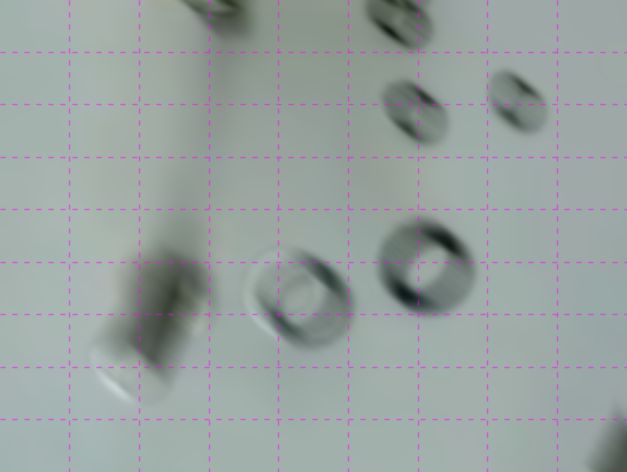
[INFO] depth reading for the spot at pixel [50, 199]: 18 cm
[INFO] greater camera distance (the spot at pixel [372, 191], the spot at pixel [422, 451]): the spot at pixel [422, 451]
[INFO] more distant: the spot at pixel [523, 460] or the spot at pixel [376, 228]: the spot at pixel [523, 460]
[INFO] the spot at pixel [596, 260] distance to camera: 21 cm
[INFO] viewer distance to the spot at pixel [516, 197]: 20 cm
